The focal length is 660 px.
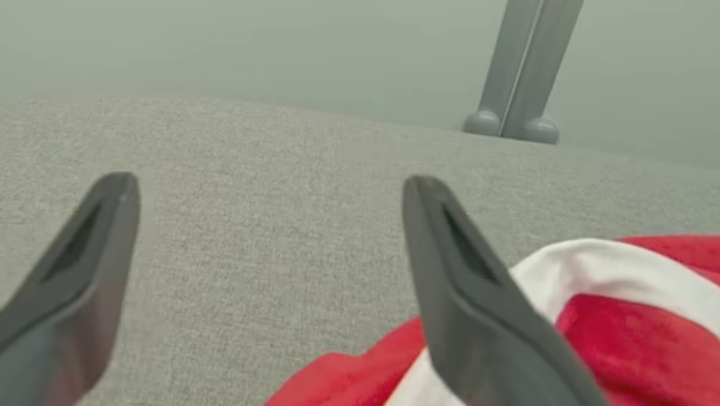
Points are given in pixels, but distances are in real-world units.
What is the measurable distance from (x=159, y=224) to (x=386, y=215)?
0.123 m

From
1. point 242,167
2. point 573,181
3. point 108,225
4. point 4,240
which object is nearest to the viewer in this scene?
point 108,225

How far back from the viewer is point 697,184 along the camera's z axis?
468 mm

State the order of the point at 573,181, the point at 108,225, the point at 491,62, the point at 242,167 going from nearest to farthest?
1. the point at 108,225
2. the point at 242,167
3. the point at 573,181
4. the point at 491,62

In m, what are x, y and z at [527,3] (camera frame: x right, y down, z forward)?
(0.173, -0.210, 0.712)

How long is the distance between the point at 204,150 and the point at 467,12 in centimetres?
41.8

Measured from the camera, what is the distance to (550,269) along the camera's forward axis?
0.241 m

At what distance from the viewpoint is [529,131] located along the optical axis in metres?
0.796

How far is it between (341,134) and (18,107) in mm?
235

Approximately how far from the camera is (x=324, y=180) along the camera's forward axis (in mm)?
393

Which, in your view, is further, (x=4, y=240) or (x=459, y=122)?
(x=459, y=122)

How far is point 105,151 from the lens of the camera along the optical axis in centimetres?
39.0

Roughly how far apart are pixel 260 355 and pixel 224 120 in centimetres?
20.7

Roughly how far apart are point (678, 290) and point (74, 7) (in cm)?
70.3

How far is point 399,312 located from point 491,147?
18.8 centimetres

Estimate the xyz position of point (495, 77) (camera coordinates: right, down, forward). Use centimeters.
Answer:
(14.8, -14.2, 76.2)

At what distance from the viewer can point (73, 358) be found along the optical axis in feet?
0.254

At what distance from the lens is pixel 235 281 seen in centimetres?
31.2

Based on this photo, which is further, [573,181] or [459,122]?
[459,122]

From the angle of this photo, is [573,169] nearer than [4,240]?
No

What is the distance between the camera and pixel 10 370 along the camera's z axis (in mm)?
67

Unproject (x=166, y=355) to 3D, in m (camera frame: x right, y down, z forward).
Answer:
(-0.081, 0.064, 0.272)

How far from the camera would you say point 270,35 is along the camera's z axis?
0.738m
